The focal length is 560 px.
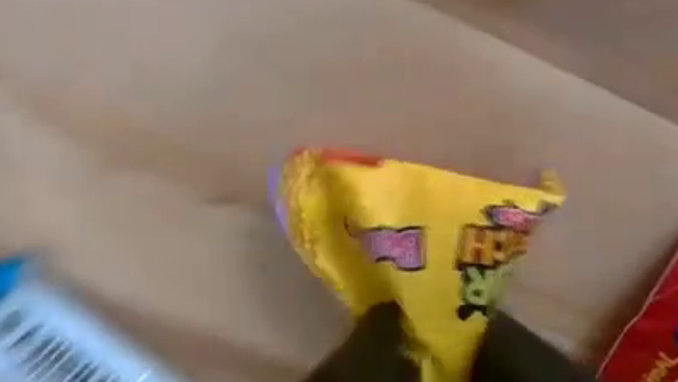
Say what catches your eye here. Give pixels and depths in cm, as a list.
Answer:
- yellow candy packet (428,256): 8.9 cm
- blue-and-white packet (60,365): 13.6 cm

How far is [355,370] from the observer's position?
74 mm

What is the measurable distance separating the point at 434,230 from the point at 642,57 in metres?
0.06

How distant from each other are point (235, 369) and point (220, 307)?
1.8 cm

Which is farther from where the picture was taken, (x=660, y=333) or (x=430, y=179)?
(x=660, y=333)

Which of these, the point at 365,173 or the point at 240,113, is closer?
the point at 365,173

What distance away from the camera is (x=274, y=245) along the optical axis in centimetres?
12.8

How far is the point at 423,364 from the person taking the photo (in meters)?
0.09

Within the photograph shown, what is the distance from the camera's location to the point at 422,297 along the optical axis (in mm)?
88

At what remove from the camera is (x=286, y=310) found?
133 mm

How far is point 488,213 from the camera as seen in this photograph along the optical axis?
90 mm

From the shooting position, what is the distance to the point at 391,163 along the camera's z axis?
0.311 feet

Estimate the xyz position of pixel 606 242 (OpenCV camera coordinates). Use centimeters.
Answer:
(5.9, 1.1, 11.7)

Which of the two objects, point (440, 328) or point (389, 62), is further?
point (389, 62)

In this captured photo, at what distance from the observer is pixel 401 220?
0.09 m

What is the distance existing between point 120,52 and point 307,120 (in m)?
0.04

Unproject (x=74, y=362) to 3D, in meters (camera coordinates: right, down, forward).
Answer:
(-0.062, 0.041, 0.135)
